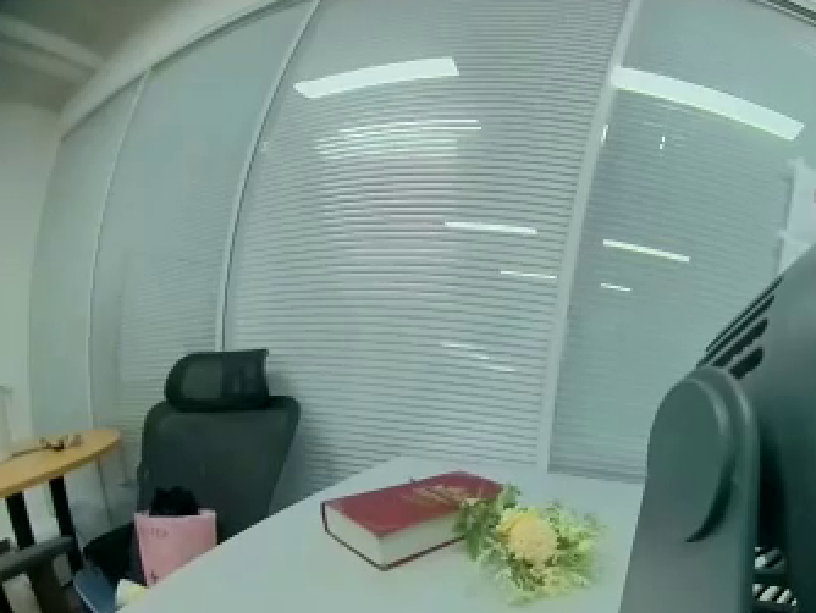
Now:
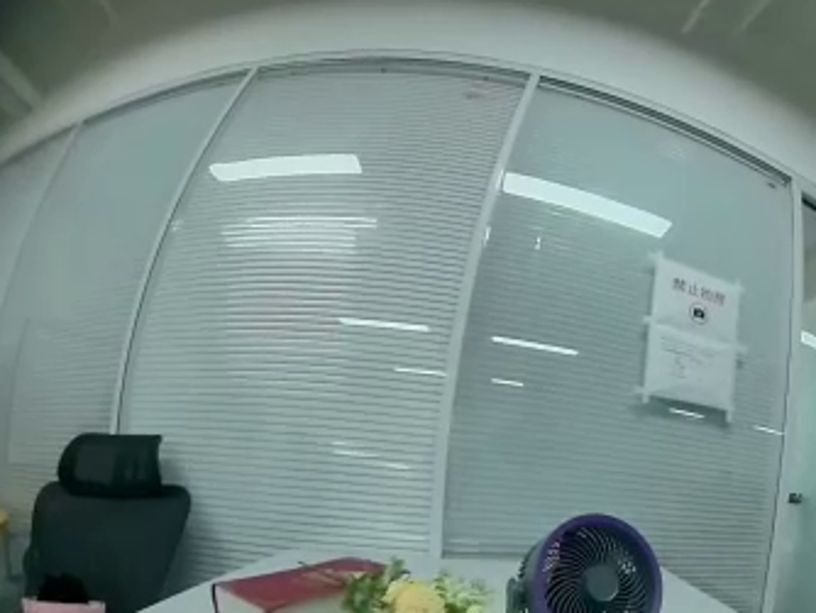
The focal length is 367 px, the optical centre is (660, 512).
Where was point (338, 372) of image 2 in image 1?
[445, 280]
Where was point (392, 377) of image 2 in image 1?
[502, 285]
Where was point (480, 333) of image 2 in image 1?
[596, 237]
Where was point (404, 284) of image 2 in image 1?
[513, 186]
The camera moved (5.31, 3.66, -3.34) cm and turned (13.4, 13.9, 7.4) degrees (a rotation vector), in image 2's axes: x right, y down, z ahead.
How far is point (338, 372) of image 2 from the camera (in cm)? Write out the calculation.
Same point in image 1: (445, 280)
Lens distortion: too large to triangulate
Depth by eye: about 73.8 cm
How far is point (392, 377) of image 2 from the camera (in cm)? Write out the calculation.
Same point in image 1: (502, 285)
Lens distortion: too large to triangulate
Depth by eye: about 79.9 cm
